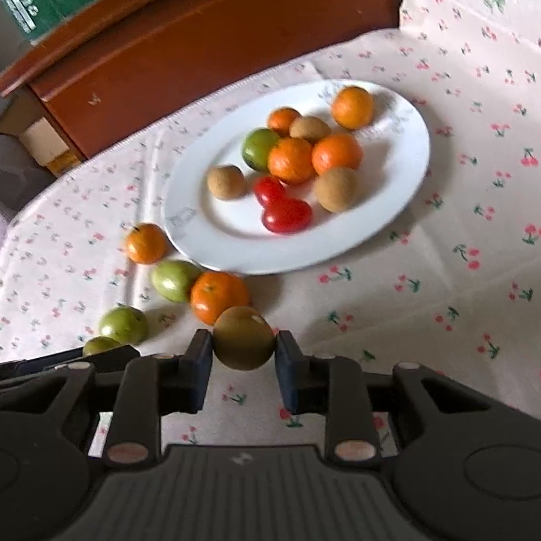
### In a depth image where larger numbers mean farther from the camera, which would have the smaller value, the brown fruit at pixel <337, 186> or the round brown-green fruit at pixel <241, 336>?
the round brown-green fruit

### Is this statement false or true: the round brown-green fruit at pixel <241, 336> is not to the left of the brown fruit at pixel <337, 186>?
false

